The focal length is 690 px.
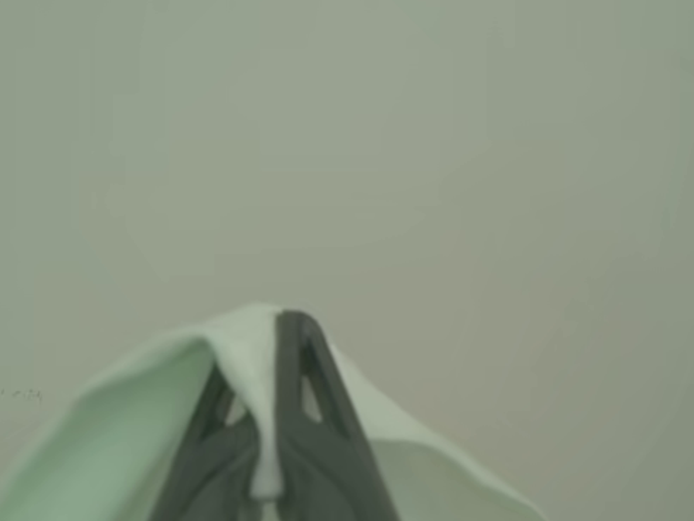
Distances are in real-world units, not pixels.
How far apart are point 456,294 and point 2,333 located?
0.908 feet

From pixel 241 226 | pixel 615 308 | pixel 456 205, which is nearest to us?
pixel 241 226

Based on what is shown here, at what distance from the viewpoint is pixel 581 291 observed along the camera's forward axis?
0.499m

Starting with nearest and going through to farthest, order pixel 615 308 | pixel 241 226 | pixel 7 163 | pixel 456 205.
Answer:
pixel 7 163, pixel 241 226, pixel 456 205, pixel 615 308

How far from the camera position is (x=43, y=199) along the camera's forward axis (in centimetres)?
35.0

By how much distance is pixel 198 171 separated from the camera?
15.06 inches

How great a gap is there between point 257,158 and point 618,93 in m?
0.253

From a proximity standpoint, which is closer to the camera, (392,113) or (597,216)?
(392,113)

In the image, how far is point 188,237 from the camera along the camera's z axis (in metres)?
0.383

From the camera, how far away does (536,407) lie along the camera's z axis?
48.9cm

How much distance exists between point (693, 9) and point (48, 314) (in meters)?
0.464

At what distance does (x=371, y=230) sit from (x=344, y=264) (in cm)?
2.7

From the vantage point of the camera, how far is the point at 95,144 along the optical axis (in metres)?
0.359

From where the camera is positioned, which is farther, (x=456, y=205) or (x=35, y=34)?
(x=456, y=205)

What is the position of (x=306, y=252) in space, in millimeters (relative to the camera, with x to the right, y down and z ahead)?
(-24, -5, 413)

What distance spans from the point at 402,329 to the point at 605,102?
8.04 inches

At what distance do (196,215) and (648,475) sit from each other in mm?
393

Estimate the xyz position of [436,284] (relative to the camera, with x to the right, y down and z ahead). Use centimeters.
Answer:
(5.7, 1.6, 45.1)

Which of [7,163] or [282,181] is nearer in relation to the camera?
[7,163]

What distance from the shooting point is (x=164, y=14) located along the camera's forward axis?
1.199 feet

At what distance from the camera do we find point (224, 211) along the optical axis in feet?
1.284

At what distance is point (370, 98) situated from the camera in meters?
0.417

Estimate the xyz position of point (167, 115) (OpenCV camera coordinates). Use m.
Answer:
(-0.097, -0.079, 0.373)
